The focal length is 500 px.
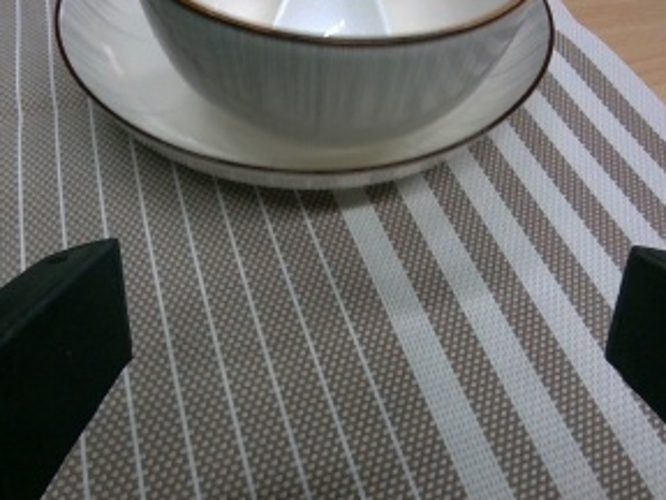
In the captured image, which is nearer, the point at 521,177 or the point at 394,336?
the point at 394,336

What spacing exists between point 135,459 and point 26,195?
0.097m

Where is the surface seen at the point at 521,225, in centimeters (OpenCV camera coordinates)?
(6.4, -0.8, 17.3)

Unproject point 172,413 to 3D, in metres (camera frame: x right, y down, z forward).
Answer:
(-0.042, 0.043, 0.131)

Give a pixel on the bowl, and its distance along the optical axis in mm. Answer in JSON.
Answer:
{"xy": [341, 47], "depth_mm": 105}

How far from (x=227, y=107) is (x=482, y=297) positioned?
0.094 metres

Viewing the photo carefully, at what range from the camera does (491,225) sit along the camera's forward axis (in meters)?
0.172

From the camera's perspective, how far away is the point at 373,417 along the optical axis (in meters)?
0.134

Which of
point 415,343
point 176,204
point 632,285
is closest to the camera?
point 632,285

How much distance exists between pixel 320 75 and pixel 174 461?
10.0 centimetres

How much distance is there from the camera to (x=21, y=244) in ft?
0.509

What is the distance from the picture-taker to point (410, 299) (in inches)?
6.07

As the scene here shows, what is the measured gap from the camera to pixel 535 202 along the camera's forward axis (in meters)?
0.179

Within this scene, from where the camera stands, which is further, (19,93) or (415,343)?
(19,93)

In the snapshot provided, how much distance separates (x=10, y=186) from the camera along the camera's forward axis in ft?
0.547

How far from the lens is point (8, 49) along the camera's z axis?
0.206 meters

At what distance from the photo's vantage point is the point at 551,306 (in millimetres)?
156

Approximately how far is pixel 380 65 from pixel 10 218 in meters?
0.129
